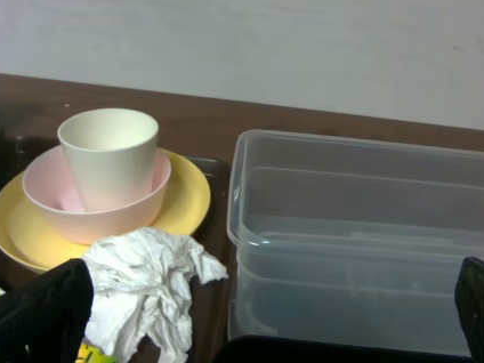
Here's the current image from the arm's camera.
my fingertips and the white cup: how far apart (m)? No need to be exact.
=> 0.27m
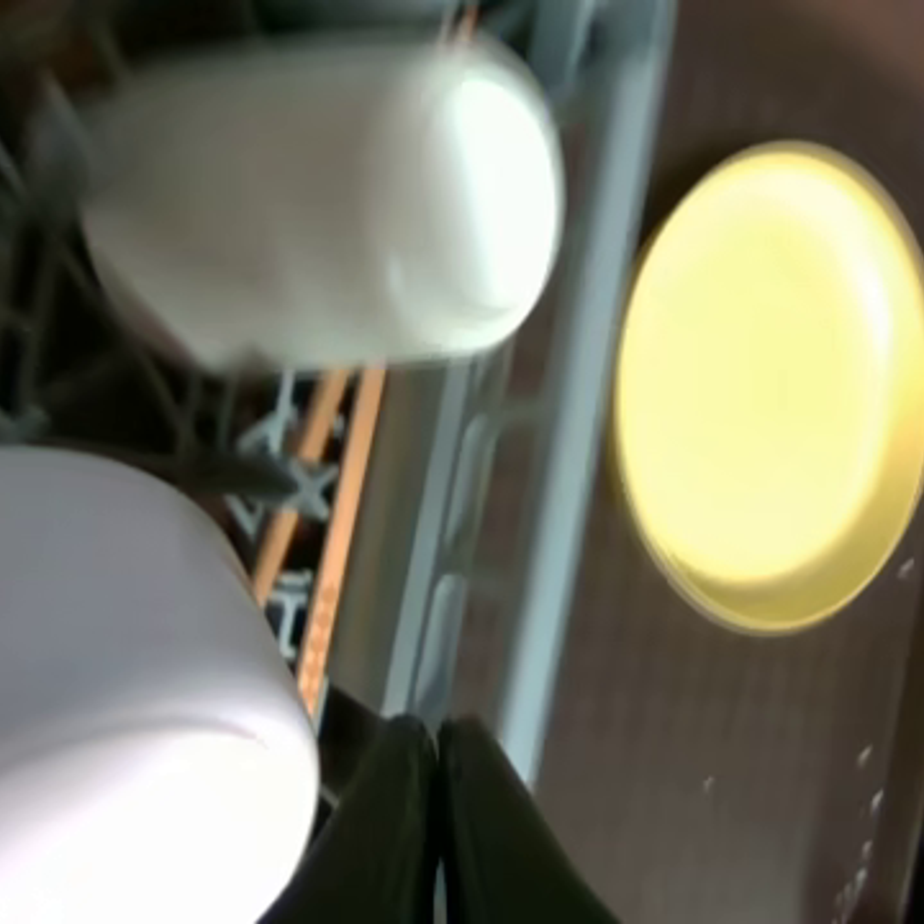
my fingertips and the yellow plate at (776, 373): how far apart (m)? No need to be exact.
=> 0.30m
